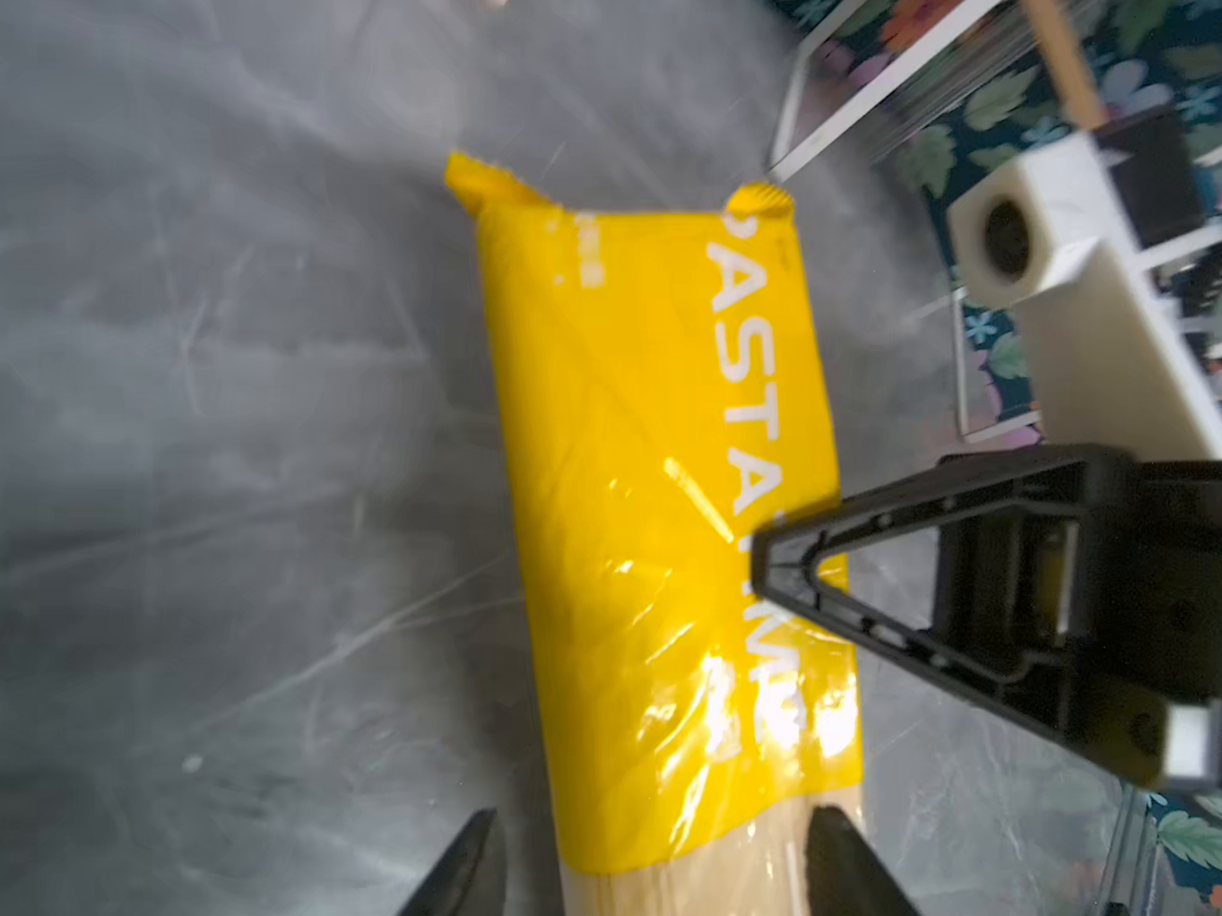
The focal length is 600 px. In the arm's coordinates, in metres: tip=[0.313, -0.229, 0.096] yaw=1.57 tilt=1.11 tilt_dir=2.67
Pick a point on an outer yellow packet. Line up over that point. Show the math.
Outer yellow packet: at (658, 375)
Where the gripper would land: (426, 836)
Offset right in the picture ~ 0.005 m
Offset up in the picture ~ 0.091 m
Picture right, in the arm's axes = (cos(yaw), sin(yaw)) = (cos(1.57), sin(1.57)) = (0.001, 1.000)
Picture up, in the arm's axes = (-sin(yaw), cos(yaw)) = (-1.000, 0.001)
Move = offset right * picture right + offset up * picture up = 0.005 * (0.001, 1.000) + 0.091 * (-1.000, 0.001) = (-0.091, 0.005) m
Goal = tip + move = (0.313, -0.229) + (-0.091, 0.005) = (0.222, -0.224) m
Length of the move = sqrt((-0.091)**2 + 0.005**2) = 0.091 m
Lined up to begin with (within 0.02 m)? 0.091 >= 0.02, so no
